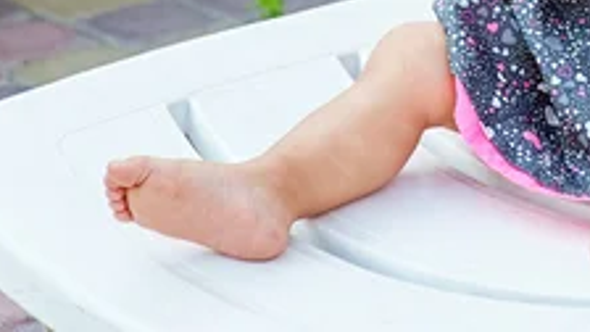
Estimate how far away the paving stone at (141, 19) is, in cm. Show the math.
Opposite edges: (88, 26), (210, 17)
True span ≈ 17.0 cm
Apparent span = √((210 - 88)² + (26 - 17)²) = 122 px
Focal length ≈ 2520 px
Distance = focal length × true span / apparent span = 2520 × 17.0 / 122 = 351.1 cm
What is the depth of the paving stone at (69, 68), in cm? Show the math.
Opposite edges: (16, 80), (116, 49)
True span ≈ 13.9 cm
Apparent span = √((116 - 16)² + (80 - 49)²) = 105 px
Distance = focal length × true span / apparent span = 2520 × 13.9 / 105 = 333.6 cm
